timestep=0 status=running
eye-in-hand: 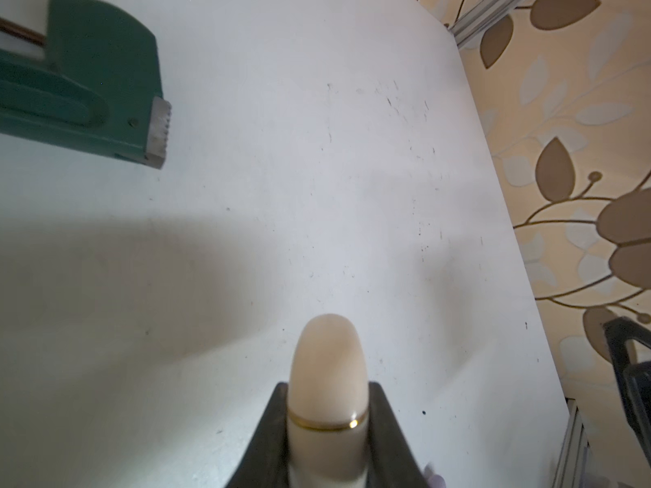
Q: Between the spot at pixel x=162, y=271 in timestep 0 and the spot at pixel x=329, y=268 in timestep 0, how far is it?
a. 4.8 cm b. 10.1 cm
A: b. 10.1 cm
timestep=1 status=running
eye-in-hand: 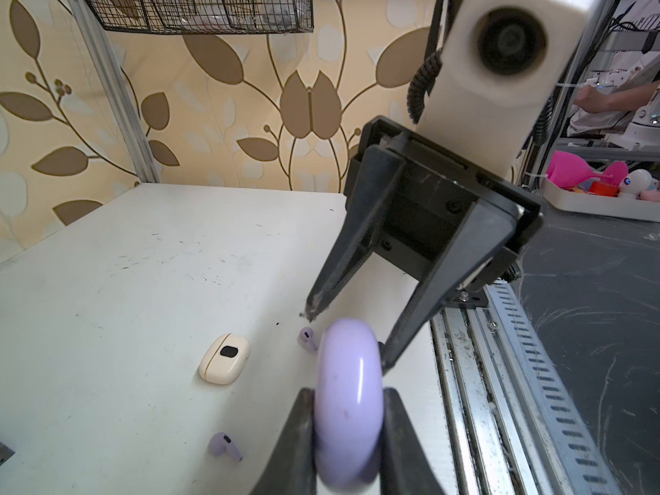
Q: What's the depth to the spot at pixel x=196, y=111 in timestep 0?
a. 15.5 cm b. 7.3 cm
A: a. 15.5 cm
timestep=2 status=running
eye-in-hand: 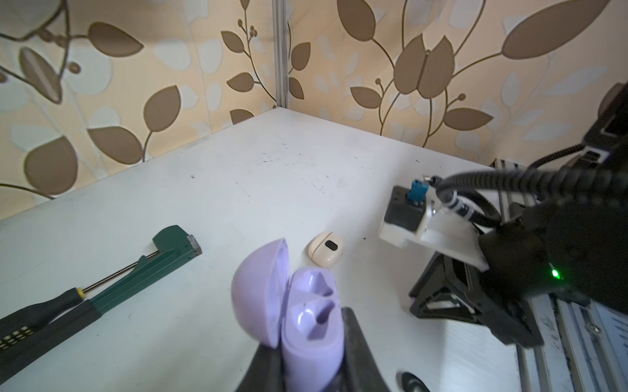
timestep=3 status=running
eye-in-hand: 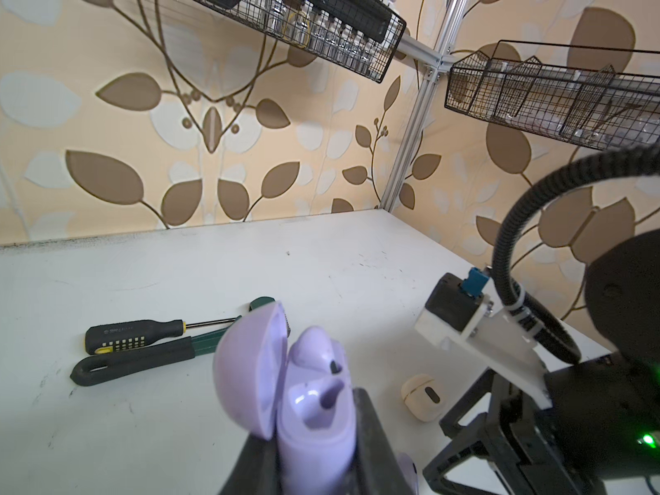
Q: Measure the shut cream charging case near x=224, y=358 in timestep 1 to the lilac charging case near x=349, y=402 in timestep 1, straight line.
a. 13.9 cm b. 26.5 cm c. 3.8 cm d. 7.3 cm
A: b. 26.5 cm
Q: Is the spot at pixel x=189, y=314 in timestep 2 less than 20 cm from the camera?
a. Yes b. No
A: b. No
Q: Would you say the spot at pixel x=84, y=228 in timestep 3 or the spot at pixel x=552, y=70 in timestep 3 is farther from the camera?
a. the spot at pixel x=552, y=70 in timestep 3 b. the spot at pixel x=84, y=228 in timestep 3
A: a. the spot at pixel x=552, y=70 in timestep 3
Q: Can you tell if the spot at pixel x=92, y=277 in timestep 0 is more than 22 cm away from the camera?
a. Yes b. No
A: b. No
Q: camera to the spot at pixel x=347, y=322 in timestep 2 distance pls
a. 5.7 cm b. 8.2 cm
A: b. 8.2 cm
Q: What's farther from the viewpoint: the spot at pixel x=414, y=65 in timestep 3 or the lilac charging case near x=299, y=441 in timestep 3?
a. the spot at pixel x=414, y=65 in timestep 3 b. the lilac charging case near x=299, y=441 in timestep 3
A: a. the spot at pixel x=414, y=65 in timestep 3
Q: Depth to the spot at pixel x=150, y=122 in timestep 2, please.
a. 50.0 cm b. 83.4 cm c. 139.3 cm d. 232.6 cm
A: a. 50.0 cm
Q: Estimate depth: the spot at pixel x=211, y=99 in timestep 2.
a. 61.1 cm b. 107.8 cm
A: a. 61.1 cm
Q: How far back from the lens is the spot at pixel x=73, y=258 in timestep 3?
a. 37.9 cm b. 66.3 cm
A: a. 37.9 cm
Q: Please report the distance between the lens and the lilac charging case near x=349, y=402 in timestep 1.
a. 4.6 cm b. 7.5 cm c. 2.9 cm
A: b. 7.5 cm
